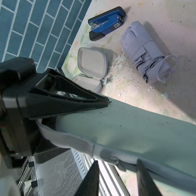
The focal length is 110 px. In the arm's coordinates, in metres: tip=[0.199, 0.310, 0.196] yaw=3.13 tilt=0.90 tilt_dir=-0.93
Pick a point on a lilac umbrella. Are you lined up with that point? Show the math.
Lilac umbrella: at (142, 50)
Where the gripper would land if it went straight down: (115, 164)
Offset right in the image ≈ -0.027 m (as if seen from straight overhead; perspective puts the point's pixel right of the landing spot)
Offset up in the image ≈ 0.194 m
Image right, in the arm's axes = (cos(yaw), sin(yaw)) = (cos(3.13), sin(3.13)) = (-1.000, 0.012)
Image up, in the arm's axes = (-sin(yaw), cos(yaw)) = (-0.012, -1.000)
Move = offset right × image right + offset up × image up = -0.027 × (-1.000, 0.012) + 0.194 × (-0.012, -1.000) = (0.025, -0.194) m
Goal = tip + move = (0.199, 0.310) + (0.025, -0.194) = (0.224, 0.116) m
Distance to move = √(0.025² + (-0.194)²) = 0.196 m
Lined up (within 0.02 m)? 0.196 ≥ 0.02, so no
